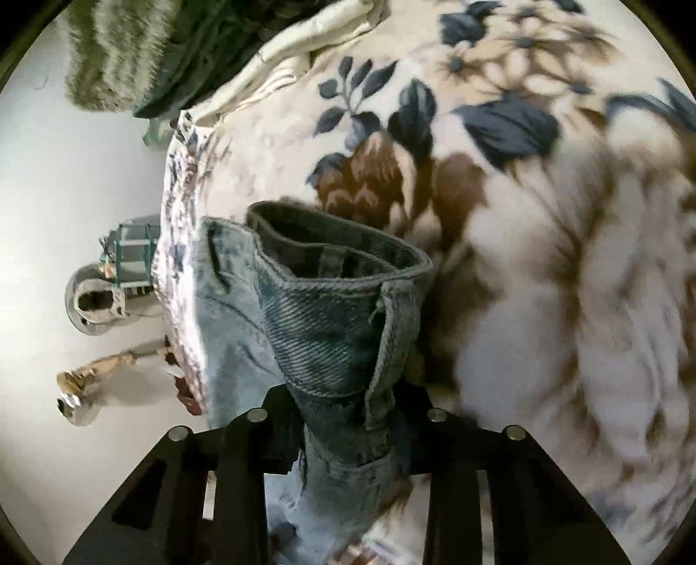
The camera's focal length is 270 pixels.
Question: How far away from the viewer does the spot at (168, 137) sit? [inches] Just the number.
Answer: 46.3

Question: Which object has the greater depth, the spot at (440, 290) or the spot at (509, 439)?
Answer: spot at (440, 290)

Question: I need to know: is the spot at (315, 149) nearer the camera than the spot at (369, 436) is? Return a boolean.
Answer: false

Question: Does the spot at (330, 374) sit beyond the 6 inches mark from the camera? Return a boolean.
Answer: false

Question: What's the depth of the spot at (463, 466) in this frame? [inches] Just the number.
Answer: 2.2

